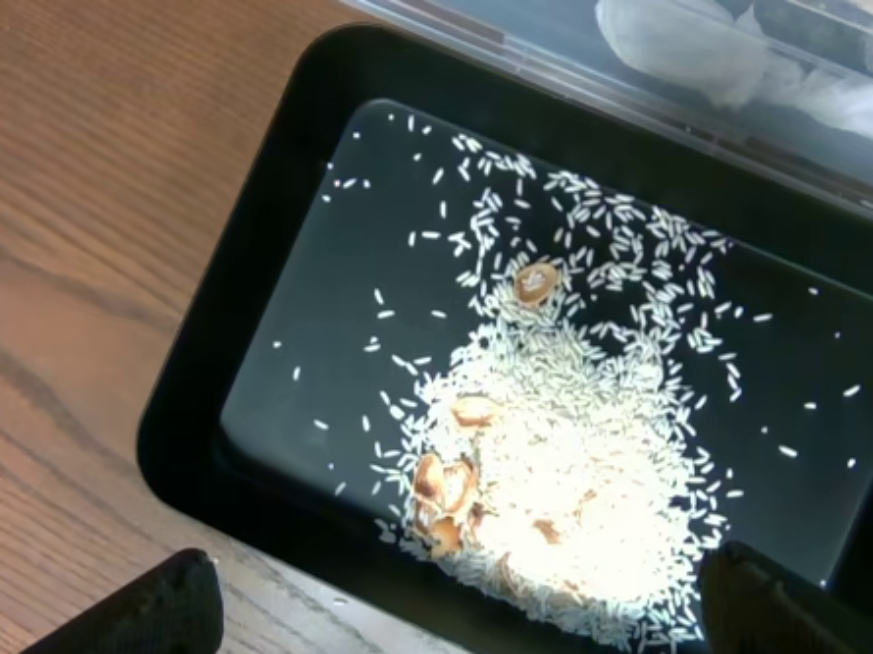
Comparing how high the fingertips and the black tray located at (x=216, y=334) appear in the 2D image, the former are lower.
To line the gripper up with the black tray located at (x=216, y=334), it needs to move 9 cm left.
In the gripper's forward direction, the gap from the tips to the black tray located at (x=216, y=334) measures 15 cm.
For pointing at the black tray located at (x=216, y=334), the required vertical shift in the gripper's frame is down.
